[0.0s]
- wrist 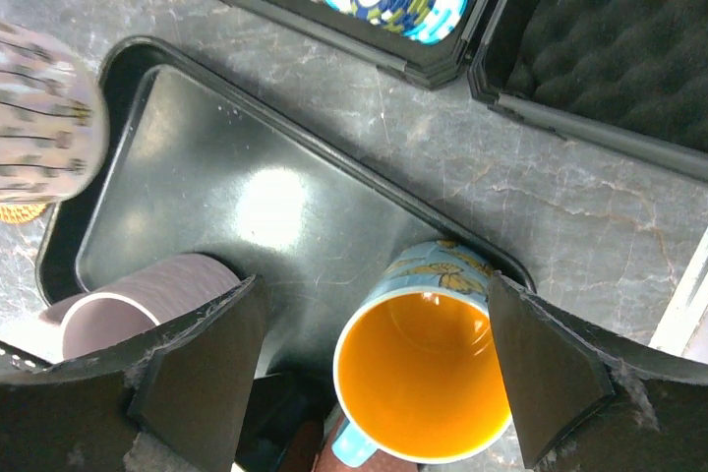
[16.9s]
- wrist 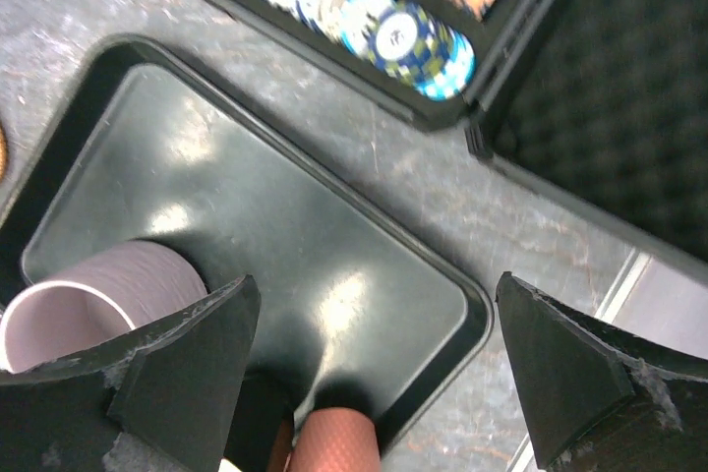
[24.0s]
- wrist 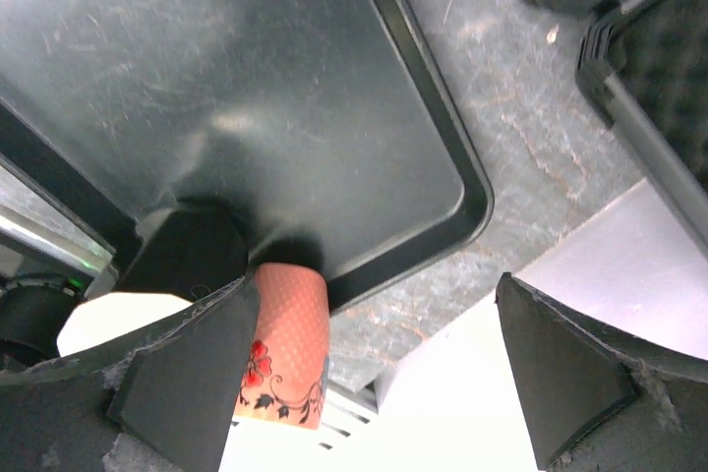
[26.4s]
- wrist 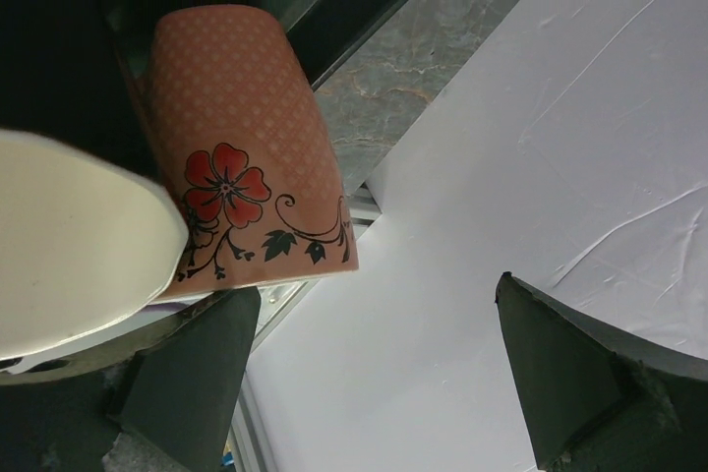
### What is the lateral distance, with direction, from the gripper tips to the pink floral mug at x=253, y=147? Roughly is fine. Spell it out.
Thirty-nine millimetres to the left.

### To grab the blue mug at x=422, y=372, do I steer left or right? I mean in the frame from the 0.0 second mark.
Right.

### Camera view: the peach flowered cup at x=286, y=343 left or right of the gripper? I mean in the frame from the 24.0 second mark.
Left.

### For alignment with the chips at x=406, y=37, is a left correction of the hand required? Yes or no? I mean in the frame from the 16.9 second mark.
No.

